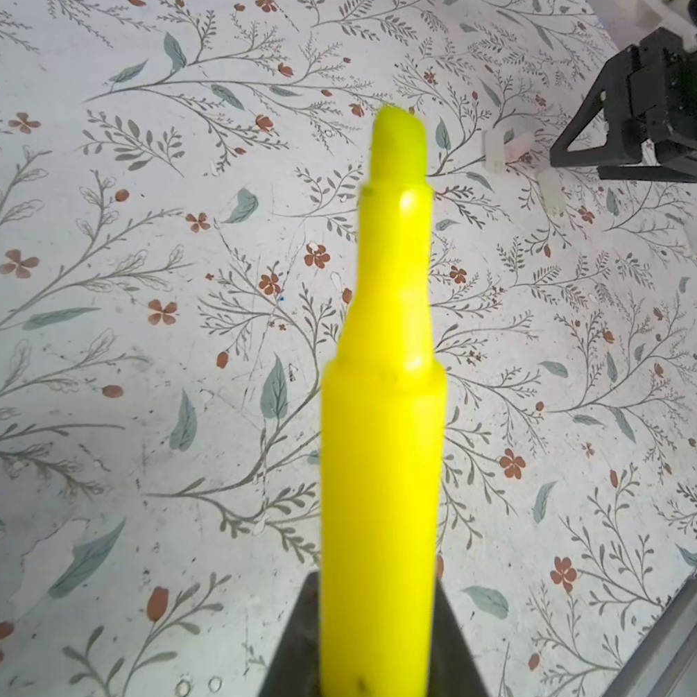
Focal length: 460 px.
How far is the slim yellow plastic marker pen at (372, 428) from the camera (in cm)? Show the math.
True span ~ 1.4 cm
Edges: (321, 428), (443, 429)
Span in the image = sqrt((443 - 321)**2 + (429 - 428)**2) = 122 px
Depth = focal length * true span / span in the image = 460 * 1.4 / 122 = 5.3 cm
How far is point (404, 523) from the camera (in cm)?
5.4
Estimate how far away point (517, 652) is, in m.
0.244
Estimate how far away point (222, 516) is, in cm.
20.8
